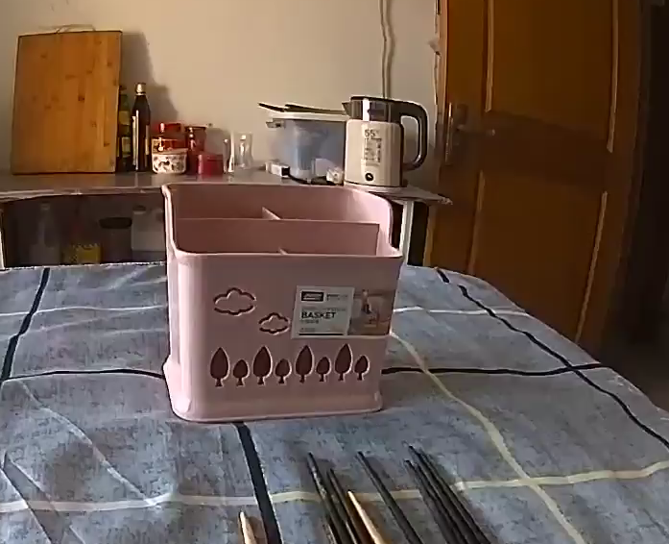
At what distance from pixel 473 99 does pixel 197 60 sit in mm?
798

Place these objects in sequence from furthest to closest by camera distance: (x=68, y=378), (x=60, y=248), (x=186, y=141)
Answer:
(x=186, y=141)
(x=60, y=248)
(x=68, y=378)

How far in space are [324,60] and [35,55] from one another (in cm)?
86.1

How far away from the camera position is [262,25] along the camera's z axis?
172.0 centimetres

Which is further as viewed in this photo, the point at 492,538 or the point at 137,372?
the point at 137,372

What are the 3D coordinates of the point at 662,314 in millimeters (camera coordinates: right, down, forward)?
(2018, 108, 3202)

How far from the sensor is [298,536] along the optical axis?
26.2cm

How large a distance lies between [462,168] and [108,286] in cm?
124.3

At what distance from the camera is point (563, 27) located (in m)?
1.625

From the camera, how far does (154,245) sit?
1.644m

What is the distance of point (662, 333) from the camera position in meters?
3.207

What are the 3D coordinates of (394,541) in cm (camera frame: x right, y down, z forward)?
(3.5, 12.9, 27.1)

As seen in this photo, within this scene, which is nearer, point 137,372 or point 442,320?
point 137,372

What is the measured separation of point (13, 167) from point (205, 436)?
1.509 meters

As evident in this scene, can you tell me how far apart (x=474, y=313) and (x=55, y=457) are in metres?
0.480

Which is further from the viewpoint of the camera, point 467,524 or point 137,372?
point 137,372

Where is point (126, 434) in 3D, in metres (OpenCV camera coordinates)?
(-0.122, 0.095, 0.322)

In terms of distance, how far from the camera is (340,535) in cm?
26.5

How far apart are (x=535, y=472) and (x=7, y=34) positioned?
1.769 meters

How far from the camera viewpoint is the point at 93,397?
1.198ft

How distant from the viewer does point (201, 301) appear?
344 millimetres

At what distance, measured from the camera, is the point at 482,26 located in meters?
1.549

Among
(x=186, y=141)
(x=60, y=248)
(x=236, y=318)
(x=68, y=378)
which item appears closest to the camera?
(x=236, y=318)
